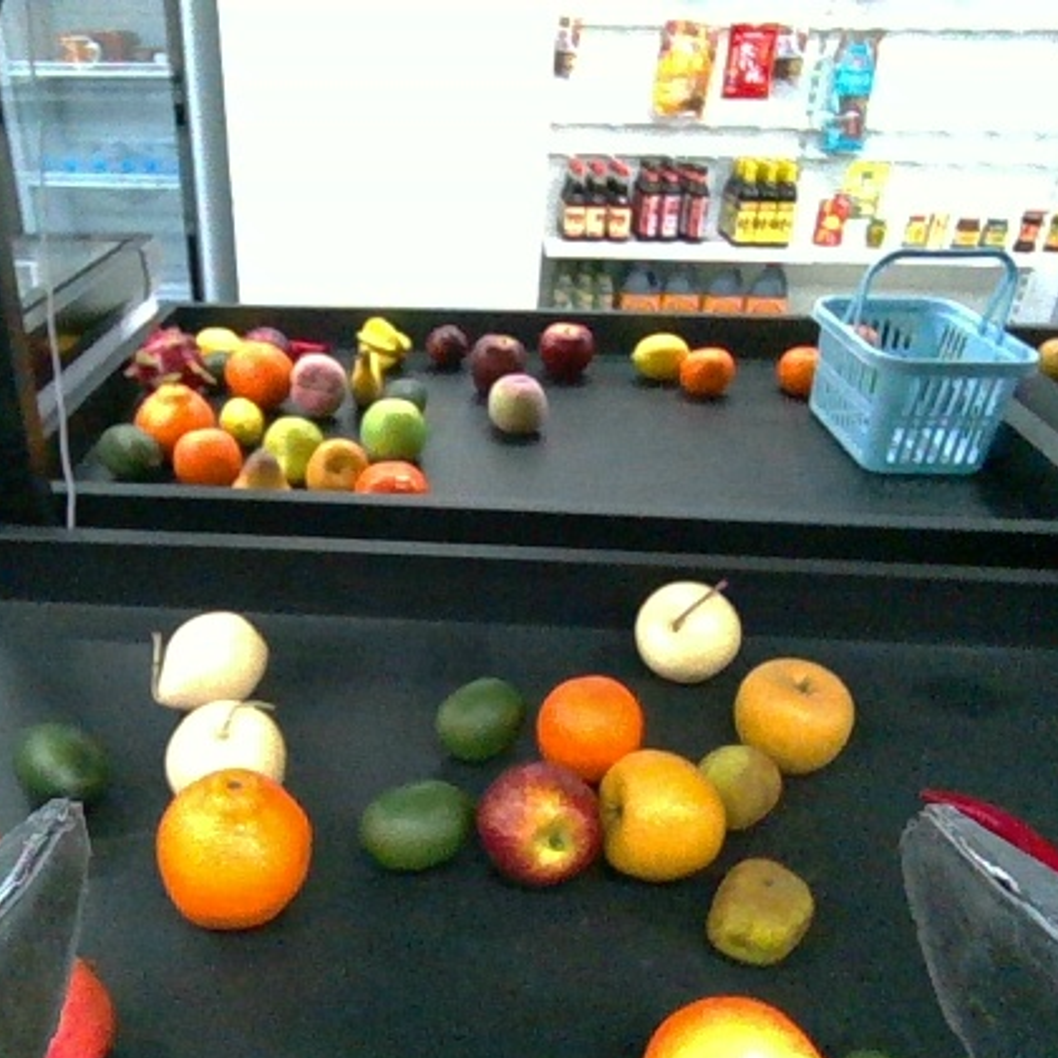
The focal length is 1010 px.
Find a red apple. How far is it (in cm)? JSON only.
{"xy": [540, 822], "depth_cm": 66.5}
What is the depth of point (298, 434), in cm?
133.1
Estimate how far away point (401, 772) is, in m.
0.788
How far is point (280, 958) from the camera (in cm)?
63.3
